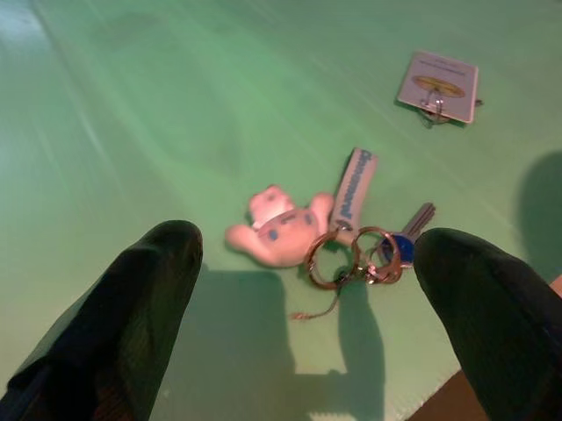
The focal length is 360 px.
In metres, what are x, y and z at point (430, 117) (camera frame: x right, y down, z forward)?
(0.094, -0.061, 0.232)

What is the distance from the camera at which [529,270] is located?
0.071 metres

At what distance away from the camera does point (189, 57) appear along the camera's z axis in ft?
0.838

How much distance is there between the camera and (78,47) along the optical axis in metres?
0.254

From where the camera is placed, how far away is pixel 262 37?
27.6 cm

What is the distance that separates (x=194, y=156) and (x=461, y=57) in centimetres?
22.4

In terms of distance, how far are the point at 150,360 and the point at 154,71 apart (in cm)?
22.4

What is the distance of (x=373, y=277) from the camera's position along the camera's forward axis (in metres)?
0.163

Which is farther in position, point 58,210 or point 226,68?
point 226,68

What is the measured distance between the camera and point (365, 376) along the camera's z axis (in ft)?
0.477

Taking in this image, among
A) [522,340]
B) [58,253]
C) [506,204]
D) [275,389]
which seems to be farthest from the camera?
[506,204]

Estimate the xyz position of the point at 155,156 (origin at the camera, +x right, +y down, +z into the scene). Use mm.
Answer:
(-74, -32, 203)

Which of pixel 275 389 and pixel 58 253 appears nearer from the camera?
pixel 275 389

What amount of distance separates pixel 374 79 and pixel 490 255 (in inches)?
8.22

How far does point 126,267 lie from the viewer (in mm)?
72

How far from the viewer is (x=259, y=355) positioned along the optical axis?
145 mm

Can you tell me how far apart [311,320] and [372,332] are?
27 mm

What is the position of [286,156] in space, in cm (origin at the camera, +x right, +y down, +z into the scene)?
(0.1, -3.2, 20.8)

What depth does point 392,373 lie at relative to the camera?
14.7cm

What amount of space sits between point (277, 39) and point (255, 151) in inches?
4.75

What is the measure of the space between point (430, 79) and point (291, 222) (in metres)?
0.172

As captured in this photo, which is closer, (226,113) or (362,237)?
(362,237)

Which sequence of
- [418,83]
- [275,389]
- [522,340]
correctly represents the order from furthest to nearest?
[418,83] → [275,389] → [522,340]
